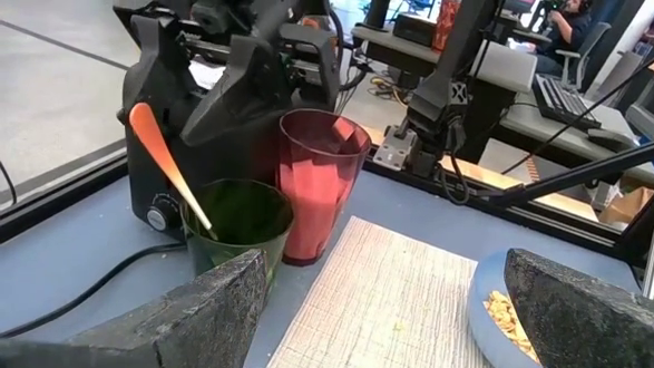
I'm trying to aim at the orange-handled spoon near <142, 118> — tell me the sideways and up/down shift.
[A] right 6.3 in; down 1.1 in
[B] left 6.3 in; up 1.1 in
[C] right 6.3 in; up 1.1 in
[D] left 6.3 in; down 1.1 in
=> [B]
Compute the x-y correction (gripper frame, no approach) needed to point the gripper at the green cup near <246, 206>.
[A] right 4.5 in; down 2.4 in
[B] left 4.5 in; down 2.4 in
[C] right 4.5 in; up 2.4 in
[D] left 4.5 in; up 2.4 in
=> [B]
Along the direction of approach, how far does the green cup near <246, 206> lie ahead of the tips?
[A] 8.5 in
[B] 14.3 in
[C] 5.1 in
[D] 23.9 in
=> [A]
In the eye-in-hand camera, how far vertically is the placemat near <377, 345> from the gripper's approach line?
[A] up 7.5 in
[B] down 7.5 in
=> [B]
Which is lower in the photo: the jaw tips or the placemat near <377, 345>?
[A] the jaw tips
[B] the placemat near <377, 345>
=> [B]
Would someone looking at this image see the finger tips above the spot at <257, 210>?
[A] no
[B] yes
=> [A]
